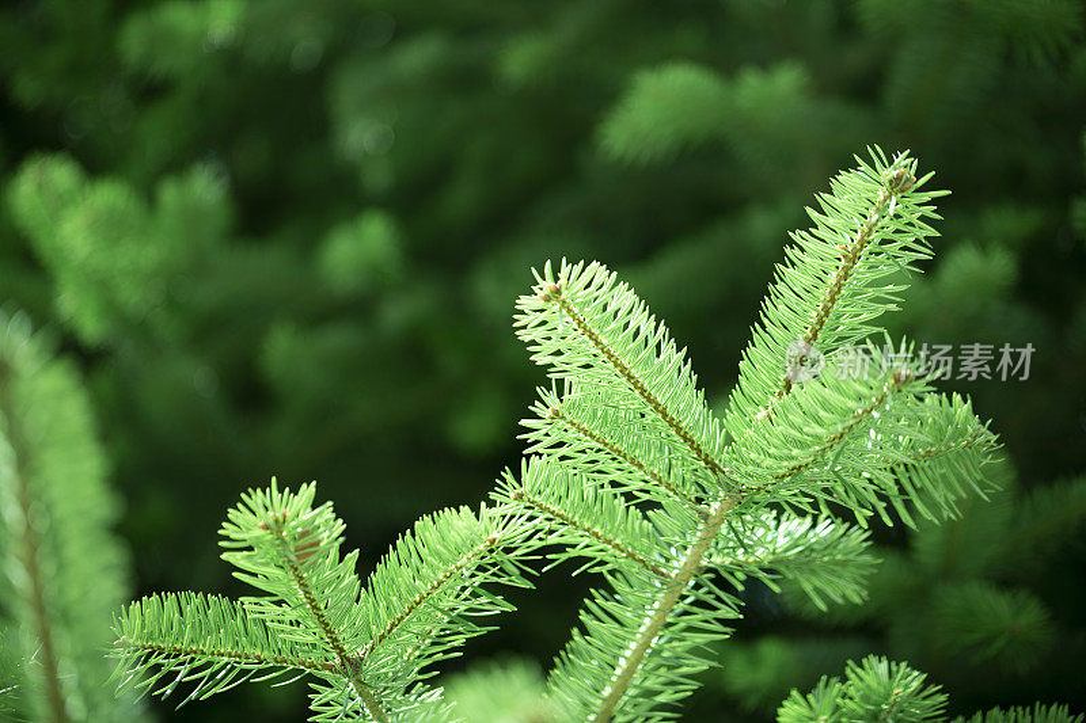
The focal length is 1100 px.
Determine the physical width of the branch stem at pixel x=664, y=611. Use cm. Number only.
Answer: 0.5
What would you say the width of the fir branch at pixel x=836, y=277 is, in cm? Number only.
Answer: 3.5
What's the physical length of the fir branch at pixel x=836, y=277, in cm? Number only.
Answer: 9.9
